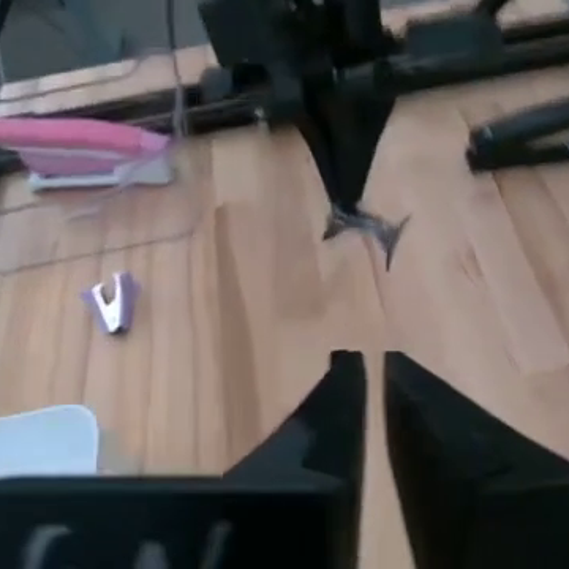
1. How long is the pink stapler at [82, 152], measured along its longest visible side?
about 15.1 centimeters
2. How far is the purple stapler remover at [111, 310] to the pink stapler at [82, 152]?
about 17.7 centimeters
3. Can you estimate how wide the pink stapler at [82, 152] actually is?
about 7.2 centimeters
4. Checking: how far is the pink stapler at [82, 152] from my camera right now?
about 51.0 centimeters
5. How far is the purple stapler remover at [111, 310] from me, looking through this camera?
about 44.8 centimeters
